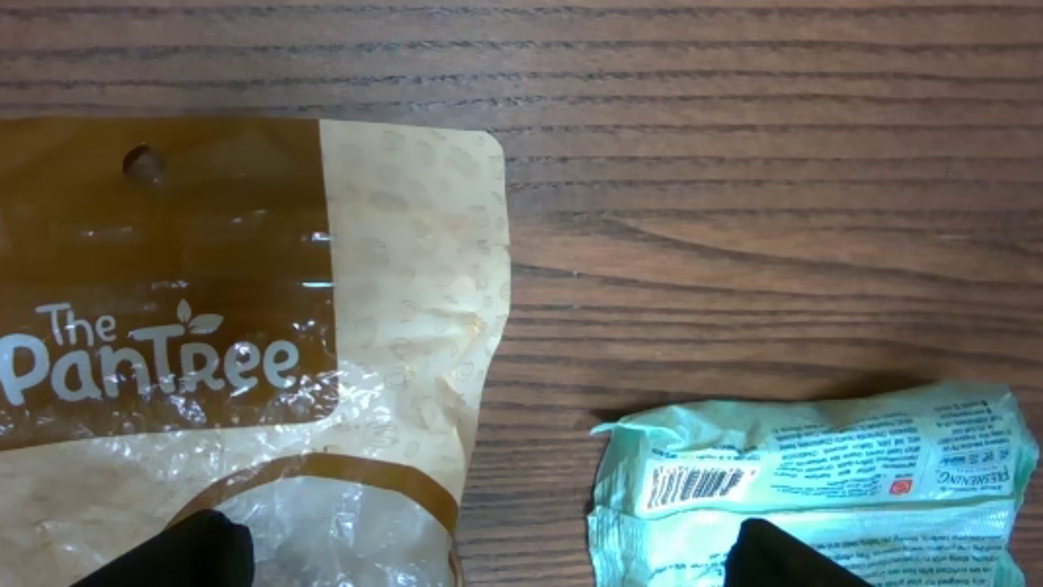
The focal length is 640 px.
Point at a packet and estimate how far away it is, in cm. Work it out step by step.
Pixel: (831, 498)
Opposite edges: (588, 546), (1016, 513)
Span in the image = sqrt((1016 - 588)^2 + (546 - 513)^2) = 429 px
Actual span: about 11.6 cm
Depth = focal length * actual span / span in the image = 640 * 11.6 / 429 = 17.3 cm
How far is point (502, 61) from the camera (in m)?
0.151
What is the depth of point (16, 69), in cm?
12.8
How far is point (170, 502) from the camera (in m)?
0.129
